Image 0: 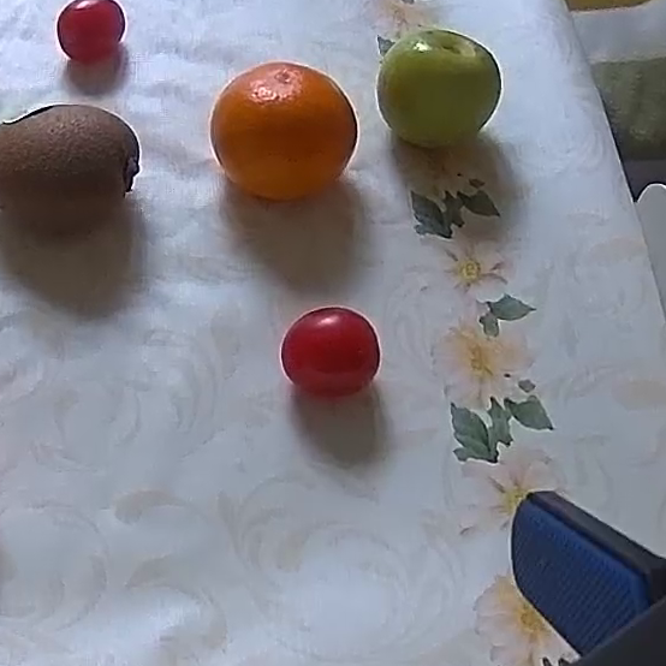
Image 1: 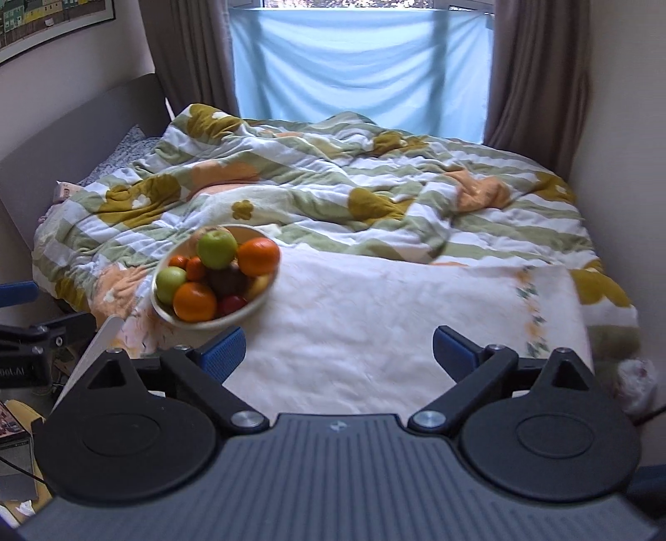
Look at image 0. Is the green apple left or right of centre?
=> Right
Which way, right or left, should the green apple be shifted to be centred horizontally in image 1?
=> Right
